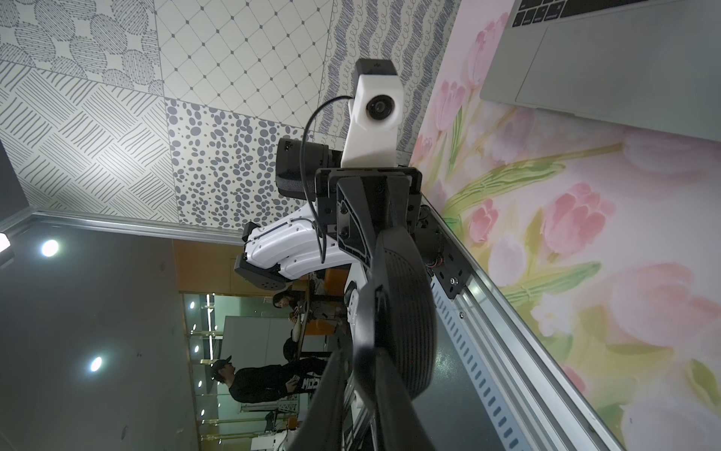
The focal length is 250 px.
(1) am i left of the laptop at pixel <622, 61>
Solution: Yes.
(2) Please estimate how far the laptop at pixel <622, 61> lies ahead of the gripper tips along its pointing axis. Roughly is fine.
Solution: Approximately 0.22m.
